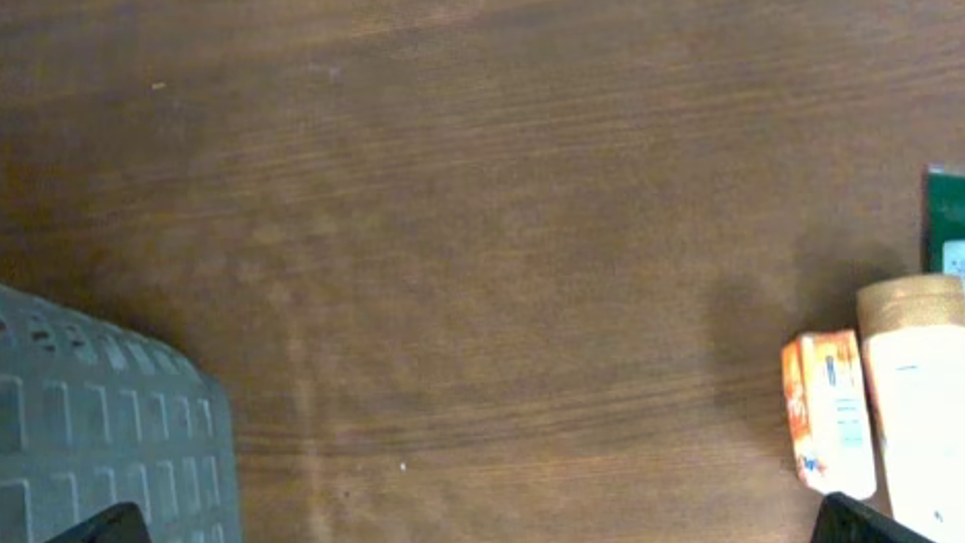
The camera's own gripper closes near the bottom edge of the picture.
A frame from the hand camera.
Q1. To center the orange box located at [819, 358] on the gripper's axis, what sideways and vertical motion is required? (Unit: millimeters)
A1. 158 mm to the right and 90 mm down

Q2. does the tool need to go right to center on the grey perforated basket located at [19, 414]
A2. no

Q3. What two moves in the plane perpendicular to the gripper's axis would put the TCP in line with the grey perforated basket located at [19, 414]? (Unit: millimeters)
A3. 156 mm to the left and 60 mm down

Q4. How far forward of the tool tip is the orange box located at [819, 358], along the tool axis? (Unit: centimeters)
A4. 20.0 cm

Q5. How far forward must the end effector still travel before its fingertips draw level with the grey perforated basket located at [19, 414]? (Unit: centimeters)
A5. 11.2 cm

